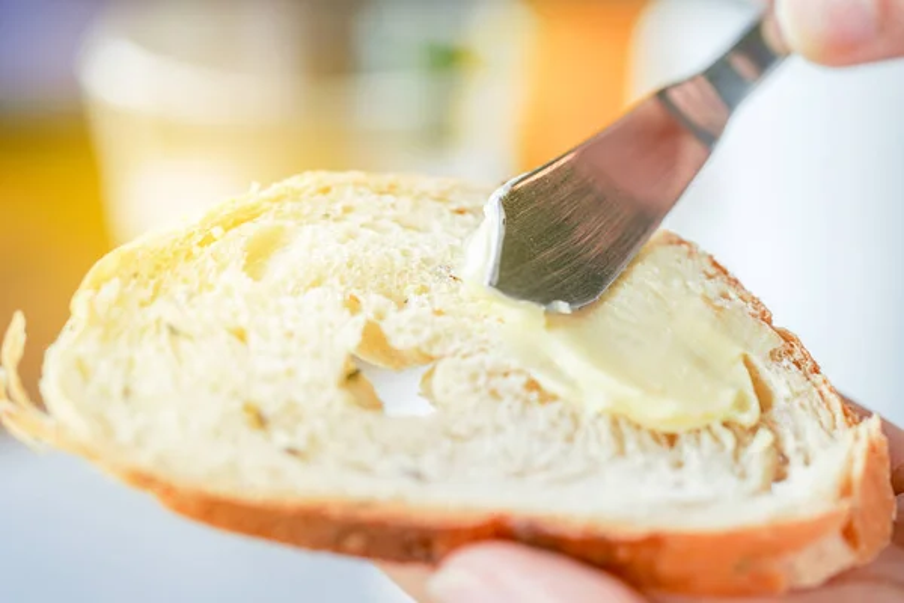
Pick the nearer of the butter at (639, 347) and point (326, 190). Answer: the butter at (639, 347)
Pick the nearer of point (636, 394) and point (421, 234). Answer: point (636, 394)
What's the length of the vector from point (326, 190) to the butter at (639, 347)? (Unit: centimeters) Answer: about 5.7 cm
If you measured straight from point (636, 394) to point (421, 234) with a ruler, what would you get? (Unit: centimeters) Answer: about 4.7 cm
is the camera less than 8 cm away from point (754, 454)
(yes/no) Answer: no
